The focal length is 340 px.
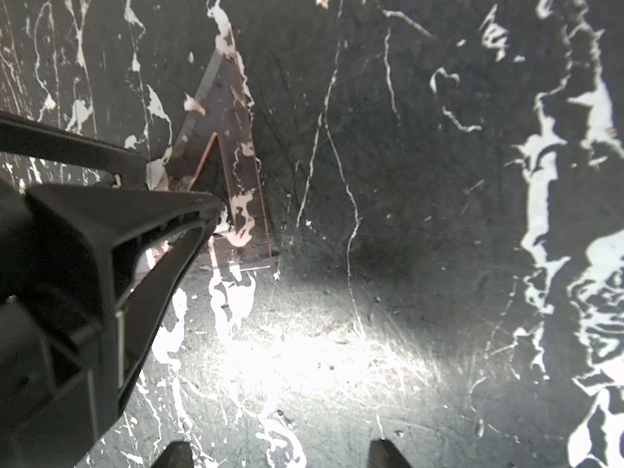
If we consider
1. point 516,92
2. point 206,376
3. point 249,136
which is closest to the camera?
point 516,92

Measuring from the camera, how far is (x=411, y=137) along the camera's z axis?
0.407 feet

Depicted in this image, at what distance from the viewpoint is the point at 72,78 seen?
0.151 meters

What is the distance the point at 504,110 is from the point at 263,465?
0.561 feet

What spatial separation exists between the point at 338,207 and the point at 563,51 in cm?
7.9

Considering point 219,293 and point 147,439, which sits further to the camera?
point 147,439

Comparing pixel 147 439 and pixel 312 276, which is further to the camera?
pixel 147 439

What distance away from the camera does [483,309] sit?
12.6 cm

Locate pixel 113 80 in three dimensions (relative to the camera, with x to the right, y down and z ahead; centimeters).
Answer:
(-8.7, -6.2, 14.6)

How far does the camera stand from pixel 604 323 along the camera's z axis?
119 millimetres

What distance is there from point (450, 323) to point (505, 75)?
0.257ft

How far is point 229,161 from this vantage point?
14.0 centimetres

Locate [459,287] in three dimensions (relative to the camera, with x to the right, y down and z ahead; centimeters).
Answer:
(5.3, 1.9, 12.7)

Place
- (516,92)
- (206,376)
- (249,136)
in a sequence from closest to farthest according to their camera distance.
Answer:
(516,92)
(249,136)
(206,376)

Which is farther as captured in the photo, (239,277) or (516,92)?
(239,277)

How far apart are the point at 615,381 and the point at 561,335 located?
2.2 cm

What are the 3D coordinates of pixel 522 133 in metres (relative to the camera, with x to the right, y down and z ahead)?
(0.066, -0.029, 0.117)

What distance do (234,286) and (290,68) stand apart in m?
0.084

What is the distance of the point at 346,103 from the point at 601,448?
14.5 centimetres

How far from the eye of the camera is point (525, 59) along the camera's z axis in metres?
0.114

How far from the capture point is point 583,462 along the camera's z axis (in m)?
0.126

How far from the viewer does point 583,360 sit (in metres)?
0.121

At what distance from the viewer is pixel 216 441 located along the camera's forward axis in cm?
16.2
